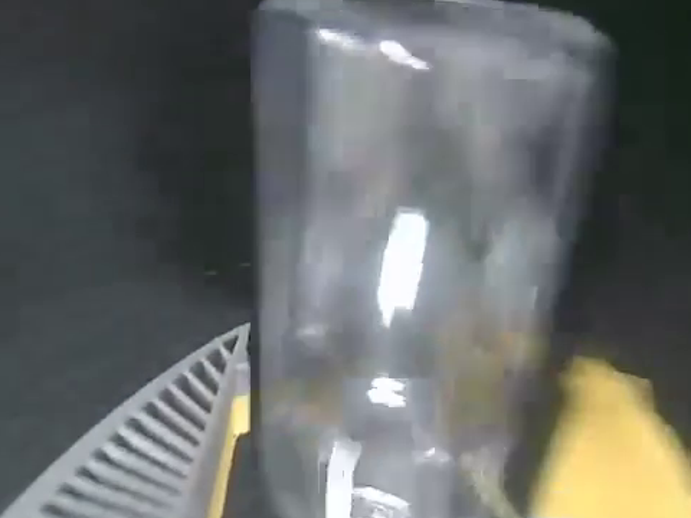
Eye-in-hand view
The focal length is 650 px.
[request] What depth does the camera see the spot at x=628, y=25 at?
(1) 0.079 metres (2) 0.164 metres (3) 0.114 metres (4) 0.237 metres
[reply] 3
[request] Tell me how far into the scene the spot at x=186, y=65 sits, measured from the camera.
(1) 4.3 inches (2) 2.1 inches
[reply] 1
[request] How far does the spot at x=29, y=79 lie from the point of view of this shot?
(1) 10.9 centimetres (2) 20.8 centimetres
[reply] 1
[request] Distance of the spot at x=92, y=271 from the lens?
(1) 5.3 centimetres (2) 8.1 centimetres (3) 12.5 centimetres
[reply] 3
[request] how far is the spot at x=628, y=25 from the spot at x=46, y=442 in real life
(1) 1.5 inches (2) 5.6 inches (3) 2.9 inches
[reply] 2
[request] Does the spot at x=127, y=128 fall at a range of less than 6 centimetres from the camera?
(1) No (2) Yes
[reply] 1
